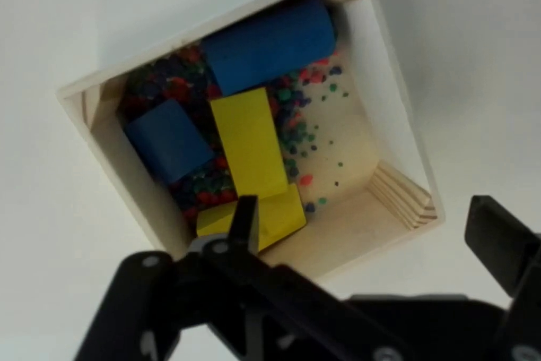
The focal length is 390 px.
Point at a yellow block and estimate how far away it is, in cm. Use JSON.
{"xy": [241, 112], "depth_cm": 19.8}
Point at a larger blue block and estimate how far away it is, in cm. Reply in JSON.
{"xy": [277, 41], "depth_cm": 18.1}
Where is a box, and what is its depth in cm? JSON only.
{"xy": [373, 183], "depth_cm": 23.6}
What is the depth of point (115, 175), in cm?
16.3
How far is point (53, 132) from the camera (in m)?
0.206
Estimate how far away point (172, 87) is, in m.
0.205
